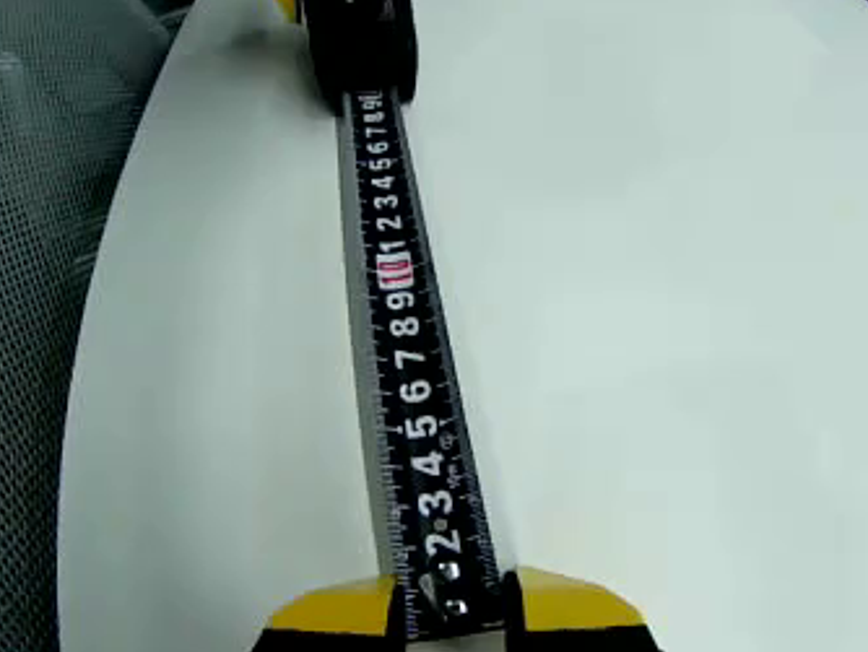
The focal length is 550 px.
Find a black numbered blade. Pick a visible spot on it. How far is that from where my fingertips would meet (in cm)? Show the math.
Where the fingertips would meet: pixel (456, 571), depth ≈ 12.5 cm
Black numbered blade: pixel (437, 544), depth ≈ 12.3 cm
Forward = object depth - fingertip depth = 12.3 - 12.5 = -0.2 cm
Right of the fingertips ≈ -0.5 cm
Down from the fingertips ≈ -0.9 cm
Distance = √(forward² + right² + down²) = √((-0.2)² + (-0.5)² + (-0.9)²) = 1.0 cm
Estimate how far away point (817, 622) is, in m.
0.111
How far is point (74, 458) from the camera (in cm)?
14.8
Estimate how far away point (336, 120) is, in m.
0.224
